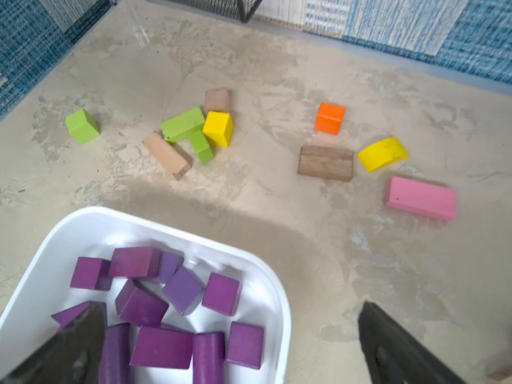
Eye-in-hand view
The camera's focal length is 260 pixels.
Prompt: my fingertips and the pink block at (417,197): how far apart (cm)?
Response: 25.8cm

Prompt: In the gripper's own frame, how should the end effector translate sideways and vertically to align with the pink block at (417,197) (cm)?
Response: 18.9cm to the right; 5.0cm down

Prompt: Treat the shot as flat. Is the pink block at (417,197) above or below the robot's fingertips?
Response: above

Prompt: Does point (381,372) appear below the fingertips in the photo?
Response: yes

